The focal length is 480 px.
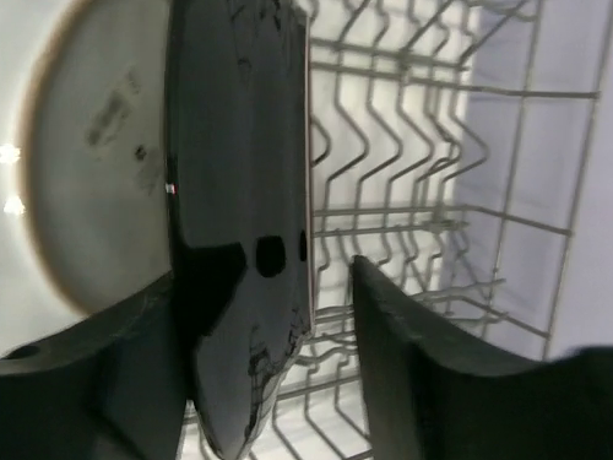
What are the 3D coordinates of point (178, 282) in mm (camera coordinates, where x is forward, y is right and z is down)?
(113, -30, 12)

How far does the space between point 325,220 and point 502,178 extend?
164 millimetres

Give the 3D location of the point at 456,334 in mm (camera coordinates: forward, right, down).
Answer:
(89, 27, 19)

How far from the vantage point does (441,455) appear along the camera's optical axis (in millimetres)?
63

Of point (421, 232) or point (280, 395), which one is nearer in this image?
point (280, 395)

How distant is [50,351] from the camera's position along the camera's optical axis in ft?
0.250

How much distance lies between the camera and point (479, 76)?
0.399 metres

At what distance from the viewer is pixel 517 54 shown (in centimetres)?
38.5

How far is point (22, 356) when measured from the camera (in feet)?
0.241

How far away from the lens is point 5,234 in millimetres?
247

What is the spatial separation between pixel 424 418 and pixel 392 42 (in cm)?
32.6

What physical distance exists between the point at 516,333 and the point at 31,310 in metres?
0.362

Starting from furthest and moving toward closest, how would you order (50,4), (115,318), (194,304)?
(50,4), (194,304), (115,318)

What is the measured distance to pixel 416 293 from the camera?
42.3cm

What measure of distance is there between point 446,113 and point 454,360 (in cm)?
35.2

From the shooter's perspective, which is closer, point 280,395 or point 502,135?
point 280,395

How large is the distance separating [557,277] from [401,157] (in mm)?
153

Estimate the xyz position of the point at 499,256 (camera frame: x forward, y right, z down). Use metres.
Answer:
(0.417, 0.165, 0.023)

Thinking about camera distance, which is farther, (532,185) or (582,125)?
(532,185)

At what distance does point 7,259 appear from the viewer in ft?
0.822

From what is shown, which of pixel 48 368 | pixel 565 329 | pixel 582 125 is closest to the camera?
pixel 48 368

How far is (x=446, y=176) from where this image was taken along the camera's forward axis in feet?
1.327
